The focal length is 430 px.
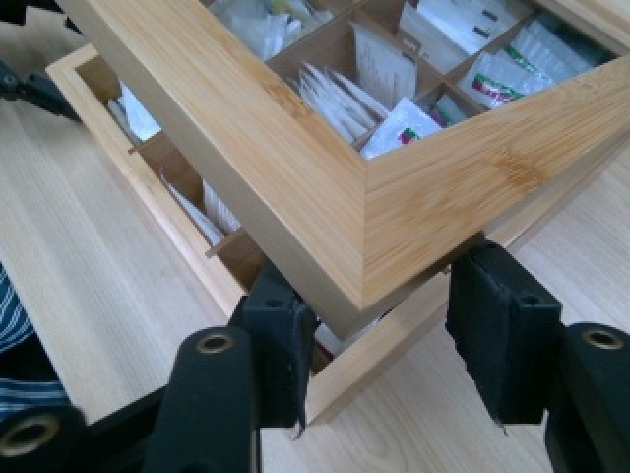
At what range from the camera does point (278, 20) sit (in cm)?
24.2

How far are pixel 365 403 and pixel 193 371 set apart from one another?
0.179 meters

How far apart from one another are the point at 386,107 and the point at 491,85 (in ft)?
0.203

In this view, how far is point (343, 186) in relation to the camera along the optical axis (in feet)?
0.270

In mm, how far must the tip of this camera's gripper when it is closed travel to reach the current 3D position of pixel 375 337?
54

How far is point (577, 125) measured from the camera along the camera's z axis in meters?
0.119

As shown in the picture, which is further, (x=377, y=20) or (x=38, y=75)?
(x=38, y=75)

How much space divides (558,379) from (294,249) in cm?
5.0

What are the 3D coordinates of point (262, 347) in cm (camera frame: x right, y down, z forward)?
(-0.9, 1.9, 7.5)

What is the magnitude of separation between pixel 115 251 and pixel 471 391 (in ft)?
0.736

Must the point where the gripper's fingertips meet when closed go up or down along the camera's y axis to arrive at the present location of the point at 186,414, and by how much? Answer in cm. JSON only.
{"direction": "down", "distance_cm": 1.6}

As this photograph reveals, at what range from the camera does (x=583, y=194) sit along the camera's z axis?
254 millimetres

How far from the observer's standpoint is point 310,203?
79mm

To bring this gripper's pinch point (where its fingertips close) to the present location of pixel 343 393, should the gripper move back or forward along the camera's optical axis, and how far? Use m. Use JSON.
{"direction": "forward", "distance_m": 0.040}

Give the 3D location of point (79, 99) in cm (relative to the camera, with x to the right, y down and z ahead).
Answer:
(-11.8, -6.9, 22.5)

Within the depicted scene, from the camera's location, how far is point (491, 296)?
0.076 meters

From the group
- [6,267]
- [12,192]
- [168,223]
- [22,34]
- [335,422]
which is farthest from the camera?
[22,34]

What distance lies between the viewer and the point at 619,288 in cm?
23.0

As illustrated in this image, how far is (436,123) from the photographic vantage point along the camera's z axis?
0.192m

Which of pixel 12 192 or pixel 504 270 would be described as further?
pixel 12 192

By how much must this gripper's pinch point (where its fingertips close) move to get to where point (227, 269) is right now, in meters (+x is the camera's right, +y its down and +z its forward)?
(-0.054, 0.007, 0.071)

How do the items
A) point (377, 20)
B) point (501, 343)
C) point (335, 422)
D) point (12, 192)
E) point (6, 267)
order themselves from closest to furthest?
point (501, 343) < point (335, 422) < point (377, 20) < point (6, 267) < point (12, 192)

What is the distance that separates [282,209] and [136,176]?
0.486 feet

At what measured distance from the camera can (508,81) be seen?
0.199m

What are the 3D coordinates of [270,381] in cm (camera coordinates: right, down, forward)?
(-0.8, 2.6, 7.6)

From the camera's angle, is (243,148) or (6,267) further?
(6,267)

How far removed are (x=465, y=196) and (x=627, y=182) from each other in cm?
23.8
